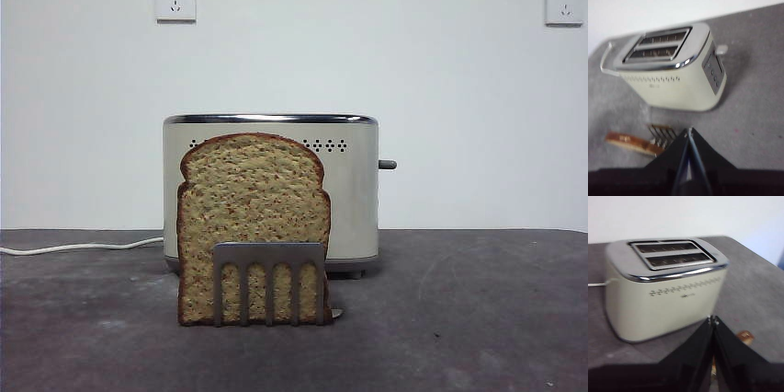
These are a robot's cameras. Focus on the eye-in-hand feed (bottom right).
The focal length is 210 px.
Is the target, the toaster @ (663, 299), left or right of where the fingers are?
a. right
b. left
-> b
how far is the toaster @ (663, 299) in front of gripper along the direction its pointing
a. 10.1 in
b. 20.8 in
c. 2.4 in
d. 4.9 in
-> a
